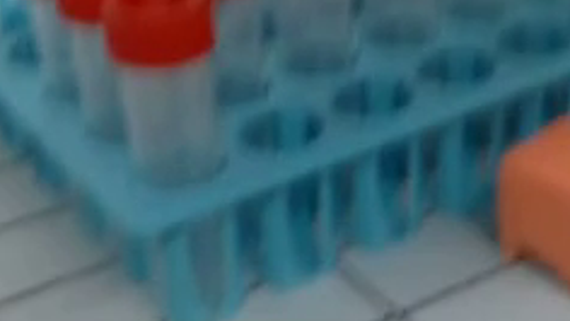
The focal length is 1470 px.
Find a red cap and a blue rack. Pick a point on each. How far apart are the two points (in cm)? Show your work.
Red cap: at (155, 13), depth ≈ 38.6 cm
Blue rack: at (344, 158), depth ≈ 43.1 cm
Gap in the image plane ≈ 6.3 cm
Depth gap = 43.1 - 38.6 = 4.5 cm
Total distance = √(gap in the image plane² + depth gap²) = √(6.3² + 4.5²) = 7.7 cm
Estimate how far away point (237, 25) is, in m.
0.44
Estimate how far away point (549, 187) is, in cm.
43.6
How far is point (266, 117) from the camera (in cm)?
44.9
